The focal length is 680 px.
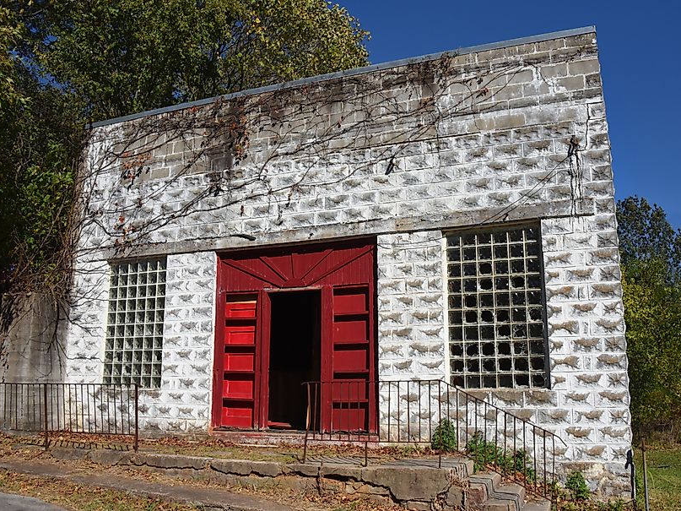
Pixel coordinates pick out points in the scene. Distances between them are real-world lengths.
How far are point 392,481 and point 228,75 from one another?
1707cm

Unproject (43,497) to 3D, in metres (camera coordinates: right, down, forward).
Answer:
(-3.56, 2.90, 8.17)

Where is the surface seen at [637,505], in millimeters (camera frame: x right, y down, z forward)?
(3657, 3075, 8328)

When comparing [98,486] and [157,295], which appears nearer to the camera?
[98,486]

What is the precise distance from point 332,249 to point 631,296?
12.8 metres

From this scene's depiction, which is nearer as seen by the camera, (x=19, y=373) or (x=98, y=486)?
(x=98, y=486)

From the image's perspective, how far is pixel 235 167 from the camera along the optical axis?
38.8ft

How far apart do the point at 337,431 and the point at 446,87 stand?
5.44m

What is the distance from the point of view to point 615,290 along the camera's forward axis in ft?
28.8

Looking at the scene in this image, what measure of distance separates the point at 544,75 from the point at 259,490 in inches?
269

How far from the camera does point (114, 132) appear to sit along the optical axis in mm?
13359

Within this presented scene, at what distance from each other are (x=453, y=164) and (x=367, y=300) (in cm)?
243

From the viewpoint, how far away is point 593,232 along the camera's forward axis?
903 centimetres

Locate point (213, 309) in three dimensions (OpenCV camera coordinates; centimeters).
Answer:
(-216, 92, 1155)

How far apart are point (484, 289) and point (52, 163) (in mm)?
9382

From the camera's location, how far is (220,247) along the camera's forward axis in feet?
38.2

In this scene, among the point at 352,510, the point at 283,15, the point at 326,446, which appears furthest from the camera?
the point at 283,15

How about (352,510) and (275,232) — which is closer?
(352,510)

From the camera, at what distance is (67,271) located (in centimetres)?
1318

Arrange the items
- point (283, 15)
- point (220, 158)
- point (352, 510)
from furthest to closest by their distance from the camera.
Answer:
1. point (283, 15)
2. point (220, 158)
3. point (352, 510)

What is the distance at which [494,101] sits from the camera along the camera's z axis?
992 centimetres

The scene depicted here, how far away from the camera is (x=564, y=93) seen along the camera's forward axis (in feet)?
31.2

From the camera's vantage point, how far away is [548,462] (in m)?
8.69
